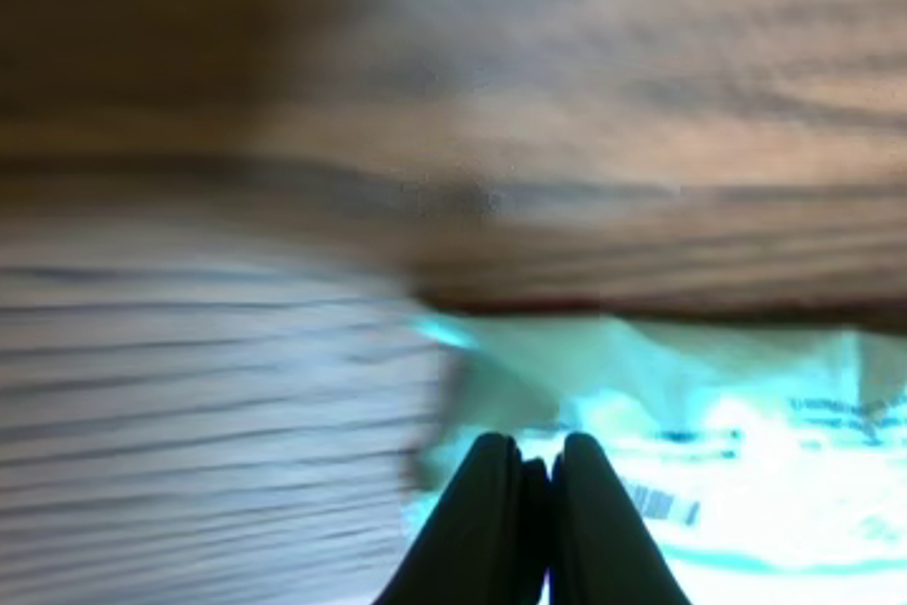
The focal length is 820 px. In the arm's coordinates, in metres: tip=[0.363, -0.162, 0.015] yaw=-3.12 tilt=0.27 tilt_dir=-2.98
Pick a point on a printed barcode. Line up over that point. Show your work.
Printed barcode: pixel (673, 510)
Going straight down, the gripper lands at: (477, 381)
Error right in the picture ≈ 0.023 m
Error up in the picture ≈ -0.013 m
Picture right, in the arm's axes = (cos(yaw), sin(yaw)) = (cos(-3.12), sin(-3.12)) = (-1.000, -0.022)
Picture up, in the arm's axes = (-sin(yaw), cos(yaw)) = (0.022, -1.000)
Move = error right × picture right + error up × picture up = 0.023 × (-1.000, -0.022) + (-0.013) × (0.022, -1.000) = (-0.023, 0.012) m
New position = tip + move = (0.363, -0.162) + (-0.023, 0.012) = (0.340, -0.150) m
Length of the move = √((-0.023)² + 0.012²) = 0.026 m
Lined up to begin with (within 0.02 m)? 0.026 ≥ 0.02, so no
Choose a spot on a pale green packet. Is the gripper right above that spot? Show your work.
Pale green packet: pixel (830, 452)
Going straight down, the gripper lands at: (477, 381)
Error right in the picture ≈ 0.042 m
Error up in the picture ≈ -0.004 m
Picture right, in the arm's axes = (cos(yaw), sin(yaw)) = (cos(-3.12), sin(-3.12)) = (-1.000, -0.022)
Picture up, in the arm's axes = (-sin(yaw), cos(yaw)) = (0.022, -1.000)
Move = error right × picture right + error up × picture up = 0.042 × (-1.000, -0.022) + (-0.004) × (0.022, -1.000) = (-0.042, 0.003) m
New position = tip + move = (0.363, -0.162) + (-0.042, 0.003) = (0.321, -0.159) m
Length of the move = √((-0.042)² + 0.003²) = 0.042 m
Lined up (within 0.02 m)? 0.042 ≥ 0.02, so no
